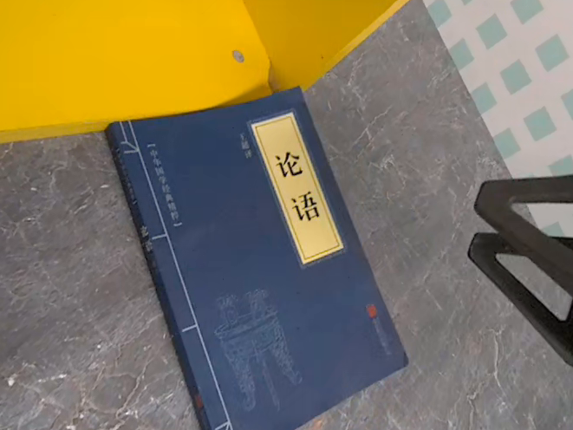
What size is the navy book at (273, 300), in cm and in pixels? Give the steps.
Actual span ≈ 18.5 cm
Opposite edges: (211, 110), (311, 418)
Span in pixels = √((311 − 211)² + (418 − 110)²) = 324 px
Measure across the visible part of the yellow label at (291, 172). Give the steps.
Actual span ≈ 9.2 cm
Opposite edges: (271, 119), (324, 256)
Span in pixels = √((324 − 271)² + (256 − 119)²) = 147 px
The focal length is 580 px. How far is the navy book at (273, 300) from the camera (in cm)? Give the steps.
Depth = focal length × actual span ÷ span in pixels = 580 × 18.5 ÷ 324 = 33.1 cm
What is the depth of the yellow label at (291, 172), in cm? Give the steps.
Depth = focal length × actual span ÷ span in pixels = 580 × 9.2 ÷ 147 = 36.3 cm
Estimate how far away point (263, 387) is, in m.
0.32
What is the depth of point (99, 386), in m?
0.27
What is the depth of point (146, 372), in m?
0.29
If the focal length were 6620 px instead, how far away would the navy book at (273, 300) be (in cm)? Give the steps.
Depth = focal length × actual span ÷ span in pixels = 6620 × 18.5 ÷ 324 = 378.0 cm
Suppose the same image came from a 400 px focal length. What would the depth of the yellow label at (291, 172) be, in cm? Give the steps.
Depth = focal length × actual span ÷ span in pixels = 400 × 9.2 ÷ 147 = 25.0 cm
